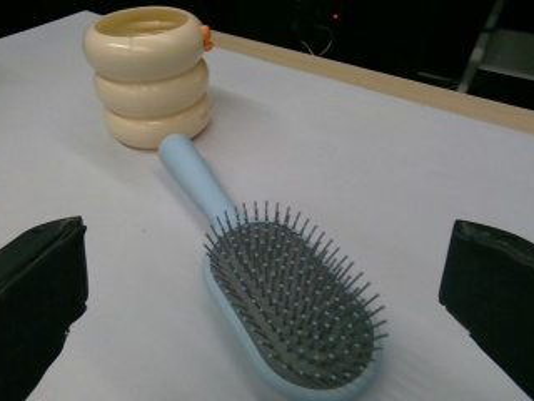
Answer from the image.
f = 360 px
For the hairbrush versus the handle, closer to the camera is the hairbrush.
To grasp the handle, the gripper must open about 0.023 m.
